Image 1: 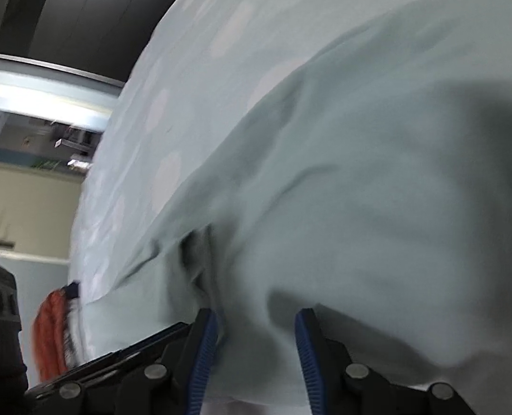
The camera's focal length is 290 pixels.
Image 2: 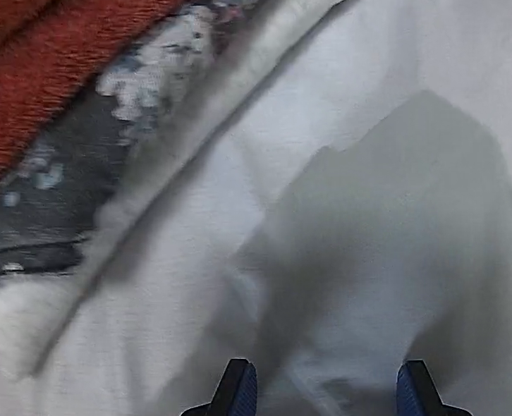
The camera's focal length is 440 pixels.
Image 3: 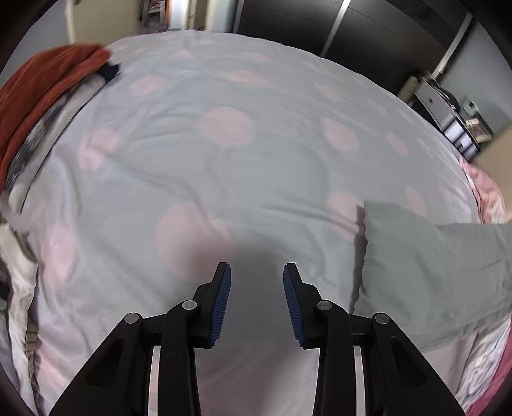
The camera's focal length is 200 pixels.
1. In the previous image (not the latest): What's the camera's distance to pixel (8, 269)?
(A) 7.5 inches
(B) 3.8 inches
(B)
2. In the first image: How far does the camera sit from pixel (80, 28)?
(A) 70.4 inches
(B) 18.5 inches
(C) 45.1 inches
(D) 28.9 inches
(C)
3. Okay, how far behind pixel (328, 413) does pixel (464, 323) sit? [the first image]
0.8 inches
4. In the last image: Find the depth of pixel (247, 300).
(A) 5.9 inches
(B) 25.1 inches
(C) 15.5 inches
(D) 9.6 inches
(A)
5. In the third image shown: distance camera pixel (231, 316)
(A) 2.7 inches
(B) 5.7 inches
(B)
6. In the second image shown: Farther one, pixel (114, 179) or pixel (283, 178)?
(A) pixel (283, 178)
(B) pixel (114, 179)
(A)
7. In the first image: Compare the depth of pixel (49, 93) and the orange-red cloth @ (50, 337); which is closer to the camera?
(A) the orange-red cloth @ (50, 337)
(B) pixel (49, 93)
(A)
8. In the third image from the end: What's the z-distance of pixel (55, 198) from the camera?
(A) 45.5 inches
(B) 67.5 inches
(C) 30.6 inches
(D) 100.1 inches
(B)
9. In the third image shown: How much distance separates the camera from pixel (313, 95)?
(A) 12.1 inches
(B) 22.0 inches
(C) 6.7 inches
(A)
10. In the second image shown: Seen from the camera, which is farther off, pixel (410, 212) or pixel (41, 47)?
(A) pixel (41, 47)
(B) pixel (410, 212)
(B)
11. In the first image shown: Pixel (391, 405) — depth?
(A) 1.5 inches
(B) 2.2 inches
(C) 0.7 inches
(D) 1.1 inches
(B)
